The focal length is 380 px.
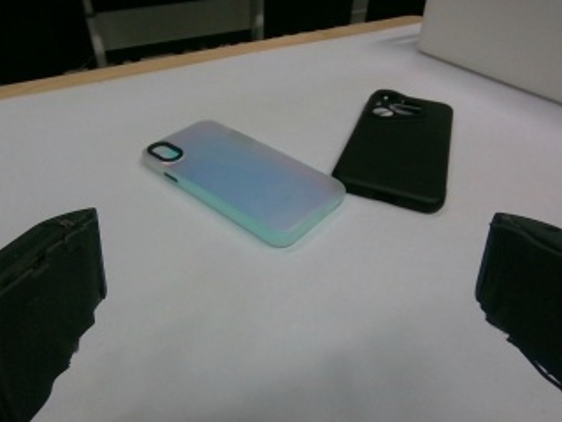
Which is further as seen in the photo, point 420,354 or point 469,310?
point 469,310

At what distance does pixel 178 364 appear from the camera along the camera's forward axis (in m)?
0.169

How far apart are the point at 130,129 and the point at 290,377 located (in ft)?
0.837

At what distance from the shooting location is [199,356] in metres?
0.173

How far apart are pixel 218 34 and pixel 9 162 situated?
1.703 m

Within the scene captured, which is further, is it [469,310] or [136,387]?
[469,310]

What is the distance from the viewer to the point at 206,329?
18.4 cm

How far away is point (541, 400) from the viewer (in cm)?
16.9

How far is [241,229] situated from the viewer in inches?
9.40

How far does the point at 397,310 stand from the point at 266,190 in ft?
0.363

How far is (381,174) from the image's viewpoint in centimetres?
27.5

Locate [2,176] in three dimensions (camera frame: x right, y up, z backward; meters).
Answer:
(-0.207, 0.025, -0.268)

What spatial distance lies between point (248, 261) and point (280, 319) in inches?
1.64

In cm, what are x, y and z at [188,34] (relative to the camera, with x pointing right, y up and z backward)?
(-42.0, 80.0, -169.9)

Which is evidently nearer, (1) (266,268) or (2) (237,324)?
(2) (237,324)

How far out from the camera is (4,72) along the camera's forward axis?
1.547 m

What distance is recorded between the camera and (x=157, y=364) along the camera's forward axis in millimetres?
168

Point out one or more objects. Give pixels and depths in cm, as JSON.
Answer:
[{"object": "black case", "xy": [397, 150], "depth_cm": 30.0}, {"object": "iridescent pink-blue case", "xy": [243, 180], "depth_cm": 26.4}]
